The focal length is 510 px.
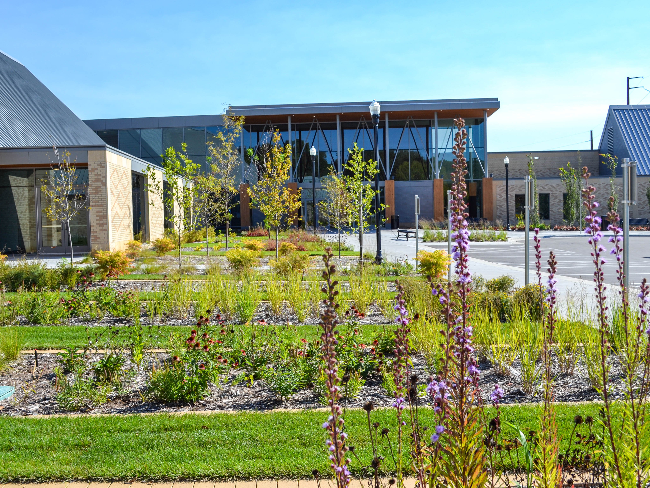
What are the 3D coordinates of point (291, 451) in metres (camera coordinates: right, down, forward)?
(-0.26, 1.61, 3.92)

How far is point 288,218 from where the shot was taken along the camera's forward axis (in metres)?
22.5

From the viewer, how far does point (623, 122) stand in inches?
1843

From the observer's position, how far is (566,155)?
5052 cm

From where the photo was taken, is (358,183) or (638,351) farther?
(358,183)

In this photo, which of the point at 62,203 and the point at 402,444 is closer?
the point at 402,444

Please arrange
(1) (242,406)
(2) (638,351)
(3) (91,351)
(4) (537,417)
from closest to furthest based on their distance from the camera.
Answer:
(2) (638,351) < (4) (537,417) < (1) (242,406) < (3) (91,351)

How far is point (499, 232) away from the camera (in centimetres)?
3344

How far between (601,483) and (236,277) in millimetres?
10114

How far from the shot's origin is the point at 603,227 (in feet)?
125

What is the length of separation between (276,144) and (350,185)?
553 cm

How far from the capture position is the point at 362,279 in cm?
950

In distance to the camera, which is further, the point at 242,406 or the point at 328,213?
the point at 328,213

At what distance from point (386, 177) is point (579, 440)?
1550 inches

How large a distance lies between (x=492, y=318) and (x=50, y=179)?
21177 millimetres

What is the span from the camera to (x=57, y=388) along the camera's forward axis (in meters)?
5.33

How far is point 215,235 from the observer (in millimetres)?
30492

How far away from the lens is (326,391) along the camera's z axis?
473cm

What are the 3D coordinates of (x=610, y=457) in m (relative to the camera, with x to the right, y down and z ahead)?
(1.42, 1.06, 2.51)

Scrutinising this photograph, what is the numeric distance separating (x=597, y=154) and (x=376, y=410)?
54.4m

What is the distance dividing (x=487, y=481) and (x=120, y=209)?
2355 centimetres

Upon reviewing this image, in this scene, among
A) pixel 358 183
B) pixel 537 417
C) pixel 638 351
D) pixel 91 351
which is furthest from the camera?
pixel 358 183

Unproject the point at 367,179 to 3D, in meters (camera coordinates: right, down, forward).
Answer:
(2.61, -3.99, 31.12)
